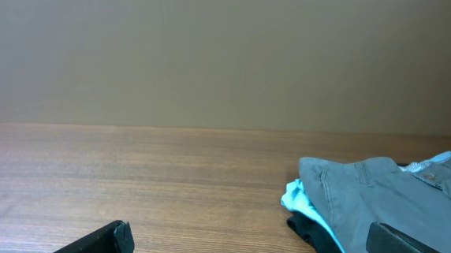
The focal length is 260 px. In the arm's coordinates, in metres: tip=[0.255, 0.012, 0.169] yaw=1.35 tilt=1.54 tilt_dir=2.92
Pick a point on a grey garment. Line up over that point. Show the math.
Grey garment: at (396, 191)
Going straight down, the gripper lands: below the image
Gap right in the image ≈ 0.208 m
Gap up in the image ≈ 0.222 m
Image right, in the arm's axes = (cos(yaw), sin(yaw)) = (cos(1.35), sin(1.35)) = (0.219, 0.976)
Image up, in the arm's axes = (-sin(yaw), cos(yaw)) = (-0.976, 0.219)
Move = gap right × image right + gap up × image up = 0.208 × (0.219, 0.976) + 0.222 × (-0.976, 0.219) = (-0.171, 0.252) m
Goal = tip + move = (0.255, 0.012) + (-0.171, 0.252) = (0.084, 0.264) m
Distance to move = √((-0.171)² + 0.252²) = 0.305 m
Lined up before the move (within 0.02 m)? 0.305 ≥ 0.02, so no
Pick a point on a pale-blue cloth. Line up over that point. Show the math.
Pale-blue cloth: at (295, 200)
Going straight down, the gripper lands: below the image
Gap right in the image ≈ 0.065 m
Gap up in the image ≈ 0.222 m
Image right, in the arm's axes = (cos(yaw), sin(yaw)) = (cos(1.35), sin(1.35)) = (0.219, 0.976)
Image up, in the arm's axes = (-sin(yaw), cos(yaw)) = (-0.976, 0.219)
Move = gap right × image right + gap up × image up = 0.065 × (0.219, 0.976) + 0.222 × (-0.976, 0.219) = (-0.202, 0.112) m
Goal = tip + move = (0.255, 0.012) + (-0.202, 0.112) = (0.053, 0.124) m
Distance to move = √((-0.202)² + 0.112²) = 0.231 m
Lined up before the move (within 0.02 m)? 0.231 ≥ 0.02, so no
